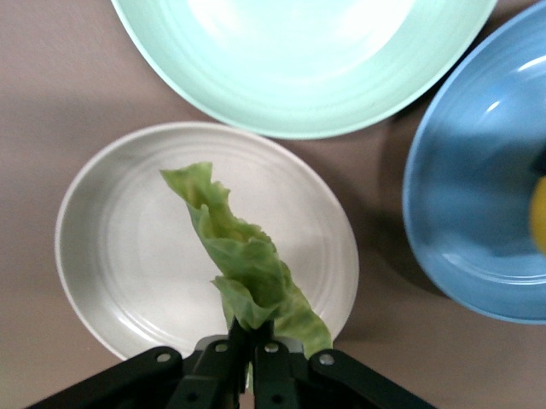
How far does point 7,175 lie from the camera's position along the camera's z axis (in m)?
0.23

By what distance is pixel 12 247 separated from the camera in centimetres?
24.6

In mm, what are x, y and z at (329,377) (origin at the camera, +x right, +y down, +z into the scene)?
(17, 53, 102)

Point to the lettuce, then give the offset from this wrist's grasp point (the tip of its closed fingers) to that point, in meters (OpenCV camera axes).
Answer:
[248,265], offset (0.000, -0.040, -0.037)

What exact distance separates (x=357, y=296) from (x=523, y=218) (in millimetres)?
120

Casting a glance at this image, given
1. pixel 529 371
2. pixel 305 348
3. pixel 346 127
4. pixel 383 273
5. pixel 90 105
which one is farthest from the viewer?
pixel 529 371

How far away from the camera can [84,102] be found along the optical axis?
20.7 centimetres

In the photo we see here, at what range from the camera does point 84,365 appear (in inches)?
11.11

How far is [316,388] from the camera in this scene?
10.5 cm

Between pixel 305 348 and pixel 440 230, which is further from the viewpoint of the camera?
pixel 440 230

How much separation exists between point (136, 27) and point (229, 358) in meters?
0.16

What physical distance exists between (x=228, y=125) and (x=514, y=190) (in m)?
0.18

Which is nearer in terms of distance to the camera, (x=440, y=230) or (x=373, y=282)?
(x=440, y=230)

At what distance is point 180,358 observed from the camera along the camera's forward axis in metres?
0.12

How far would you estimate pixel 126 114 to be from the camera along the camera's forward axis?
20.8 centimetres

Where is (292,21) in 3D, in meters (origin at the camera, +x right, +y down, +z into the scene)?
(0.009, -0.102, 0.179)

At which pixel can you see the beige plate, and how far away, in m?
[103,256], 0.229 m

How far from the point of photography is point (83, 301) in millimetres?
225

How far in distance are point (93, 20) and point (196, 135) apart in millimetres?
91
